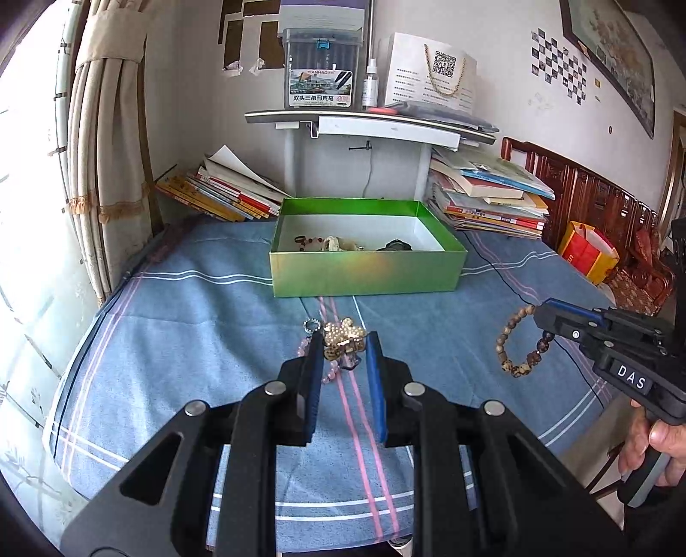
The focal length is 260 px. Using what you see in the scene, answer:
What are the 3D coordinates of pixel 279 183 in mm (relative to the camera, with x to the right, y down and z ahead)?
(-165, -232, 649)

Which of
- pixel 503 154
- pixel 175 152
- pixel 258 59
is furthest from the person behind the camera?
pixel 503 154

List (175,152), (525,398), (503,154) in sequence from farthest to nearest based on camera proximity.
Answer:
(503,154)
(175,152)
(525,398)

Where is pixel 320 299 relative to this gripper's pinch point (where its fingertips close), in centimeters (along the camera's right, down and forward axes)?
(-3.0, 0.3, 23.1)

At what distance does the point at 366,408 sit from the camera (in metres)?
0.23

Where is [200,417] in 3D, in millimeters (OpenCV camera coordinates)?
(-42, 43, 61)

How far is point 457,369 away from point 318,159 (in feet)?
1.94

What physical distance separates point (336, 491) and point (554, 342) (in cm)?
36.0

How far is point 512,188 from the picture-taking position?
1.631 feet

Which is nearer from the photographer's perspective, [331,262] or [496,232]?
[331,262]

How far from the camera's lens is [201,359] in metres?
0.26

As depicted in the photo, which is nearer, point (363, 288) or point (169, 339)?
point (169, 339)

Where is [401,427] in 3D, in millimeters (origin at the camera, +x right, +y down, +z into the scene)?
(17, 46, 67)

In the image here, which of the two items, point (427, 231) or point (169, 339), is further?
point (427, 231)

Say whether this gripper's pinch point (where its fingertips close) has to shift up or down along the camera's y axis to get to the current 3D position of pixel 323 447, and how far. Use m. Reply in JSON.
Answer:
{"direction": "down", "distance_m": 0.120}

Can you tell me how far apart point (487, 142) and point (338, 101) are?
0.31 metres

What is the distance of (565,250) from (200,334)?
1.12 metres

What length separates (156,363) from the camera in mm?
240

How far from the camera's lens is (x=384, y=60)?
0.47 metres

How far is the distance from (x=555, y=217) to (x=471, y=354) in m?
0.99

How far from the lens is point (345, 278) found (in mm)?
350

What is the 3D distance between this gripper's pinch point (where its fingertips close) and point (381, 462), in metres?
0.15

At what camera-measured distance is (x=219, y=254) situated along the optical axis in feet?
1.44

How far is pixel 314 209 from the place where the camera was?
497 mm

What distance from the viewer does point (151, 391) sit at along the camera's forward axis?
0.686 feet

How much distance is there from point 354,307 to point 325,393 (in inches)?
5.30

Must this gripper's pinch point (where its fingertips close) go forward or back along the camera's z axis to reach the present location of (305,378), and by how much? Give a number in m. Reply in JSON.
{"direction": "back", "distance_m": 0.046}
